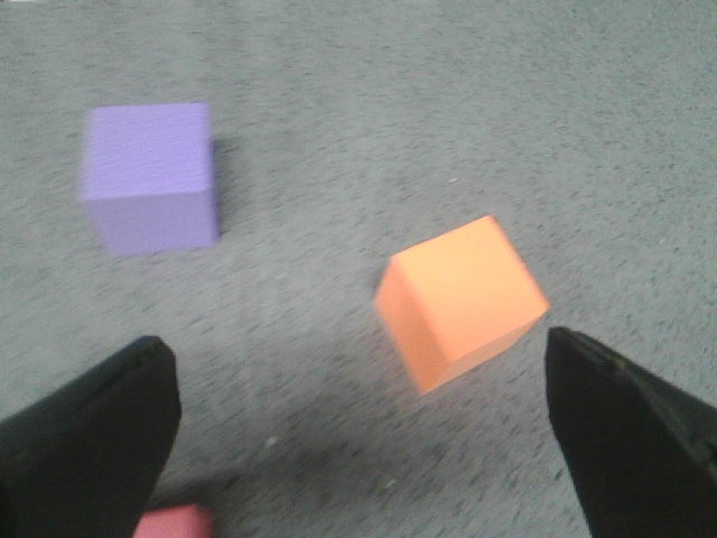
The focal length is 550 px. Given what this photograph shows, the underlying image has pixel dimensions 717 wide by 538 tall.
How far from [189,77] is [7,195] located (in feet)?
0.457

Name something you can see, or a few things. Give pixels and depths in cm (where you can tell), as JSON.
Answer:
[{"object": "orange cube", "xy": [462, 298], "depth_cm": 26.4}, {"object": "purple cube", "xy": [149, 175], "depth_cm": 27.7}, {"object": "pinkish-red cube", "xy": [174, 522]}]

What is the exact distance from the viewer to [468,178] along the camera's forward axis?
1.232 ft

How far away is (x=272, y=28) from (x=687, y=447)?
417mm

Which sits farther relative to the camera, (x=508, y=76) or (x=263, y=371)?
(x=508, y=76)

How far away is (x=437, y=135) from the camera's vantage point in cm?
39.1

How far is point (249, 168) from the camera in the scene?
358 mm

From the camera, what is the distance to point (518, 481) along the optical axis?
284 millimetres

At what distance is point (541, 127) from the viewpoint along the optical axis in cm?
40.6

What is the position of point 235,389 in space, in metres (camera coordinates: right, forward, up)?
(-0.065, 0.288, -0.076)

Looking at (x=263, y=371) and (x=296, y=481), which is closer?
(x=296, y=481)

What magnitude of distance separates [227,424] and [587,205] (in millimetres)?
269

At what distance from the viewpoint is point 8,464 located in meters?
0.063

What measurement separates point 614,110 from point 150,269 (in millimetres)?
353

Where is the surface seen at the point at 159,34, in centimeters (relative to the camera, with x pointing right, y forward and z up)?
(-14.6, 40.6, 15.4)

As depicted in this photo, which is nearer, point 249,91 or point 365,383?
point 365,383

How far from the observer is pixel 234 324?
305mm

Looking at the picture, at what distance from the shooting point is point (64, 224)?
322mm
